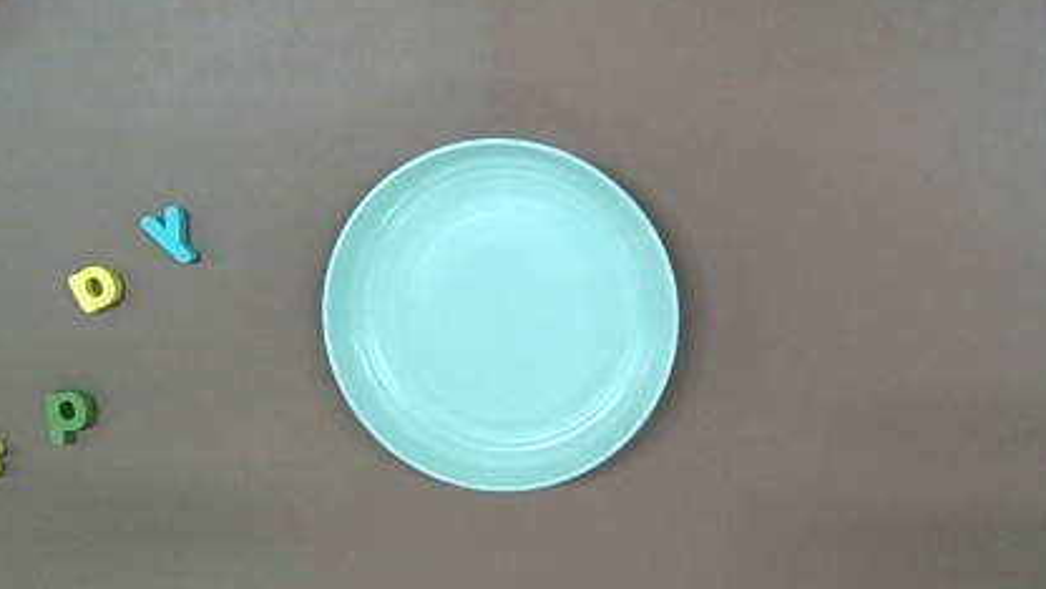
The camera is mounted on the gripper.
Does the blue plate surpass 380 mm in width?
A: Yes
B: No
B
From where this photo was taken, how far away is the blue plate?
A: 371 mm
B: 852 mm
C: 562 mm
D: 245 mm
C
